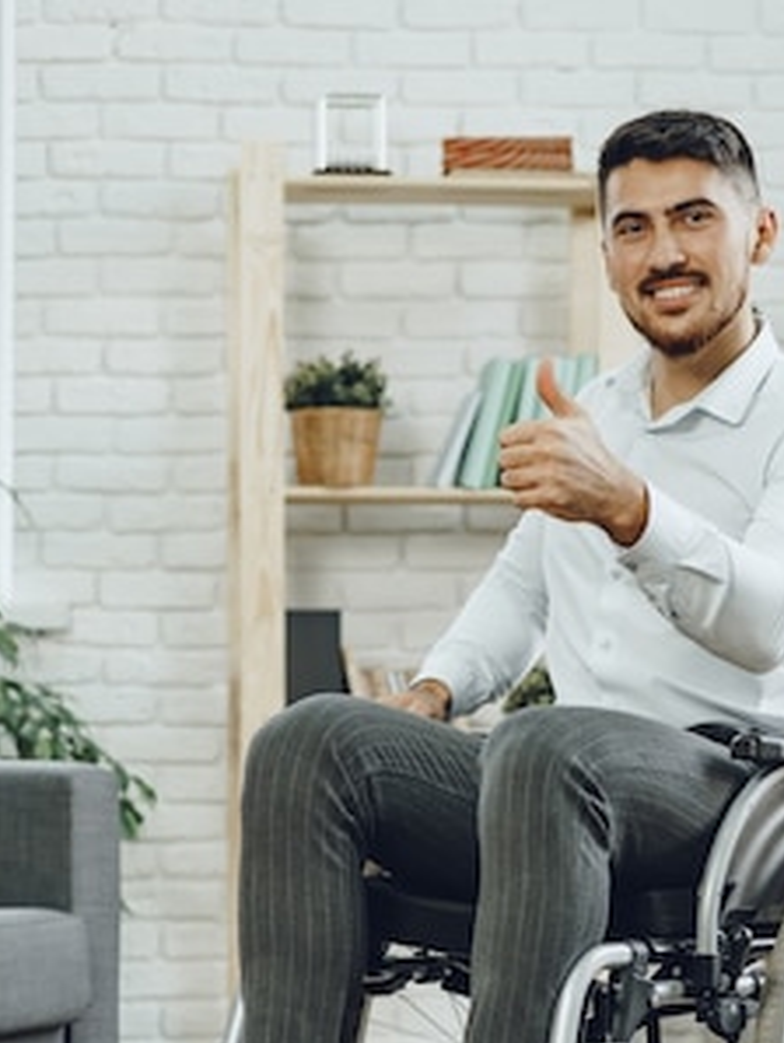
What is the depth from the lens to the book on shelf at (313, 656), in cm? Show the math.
Edge pixels: (299, 608), (299, 701)
Physical size parallel to the image plane ≈ 14.8 cm
Apparent size = 701 − 608 = 93 px
Focal length ≈ 2640 px
Distance = focal length × physical size / apparent size = 2640 × 14.8 / 93 = 420.1 cm
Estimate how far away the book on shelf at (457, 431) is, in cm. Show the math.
Edge pixels: (478, 385), (446, 489)
Physical size parallel to the image plane ≈ 17.4 cm
Apparent size = √((478 − 446)² + (489 − 385)²) = 109 px
Distance = focal length × physical size / apparent size = 2640 × 17.4 / 109 = 421.4 cm
